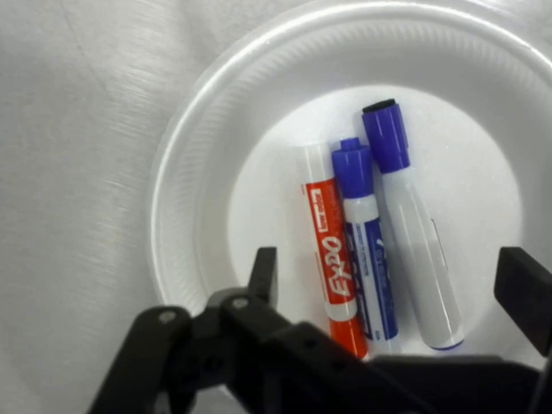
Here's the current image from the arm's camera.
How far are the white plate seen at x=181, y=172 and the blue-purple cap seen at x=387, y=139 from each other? 0.100 meters
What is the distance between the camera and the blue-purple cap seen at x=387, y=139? 0.193 meters
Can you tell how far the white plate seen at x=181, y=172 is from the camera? 0.209 meters
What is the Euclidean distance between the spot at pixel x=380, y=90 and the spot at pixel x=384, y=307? 0.107 meters
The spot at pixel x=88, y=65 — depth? 0.221 meters
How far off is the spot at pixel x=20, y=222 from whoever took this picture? 0.247 meters
